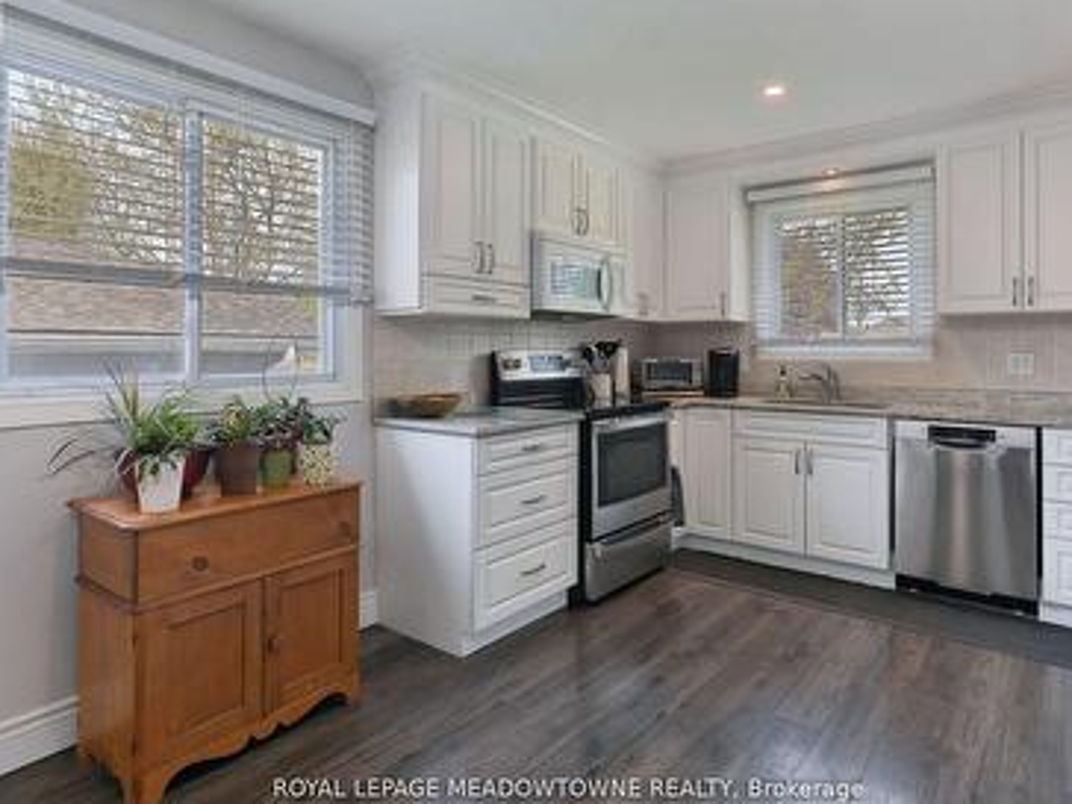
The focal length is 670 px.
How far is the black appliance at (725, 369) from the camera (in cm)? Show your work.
Edges: (723, 347), (723, 398)
Physical span ≈ 32.4 cm
Span in the image = 398 − 347 = 51 px
Distance from the camera = focal length × physical span ÷ span in the image = 670 × 32.4 ÷ 51 = 425.6 cm
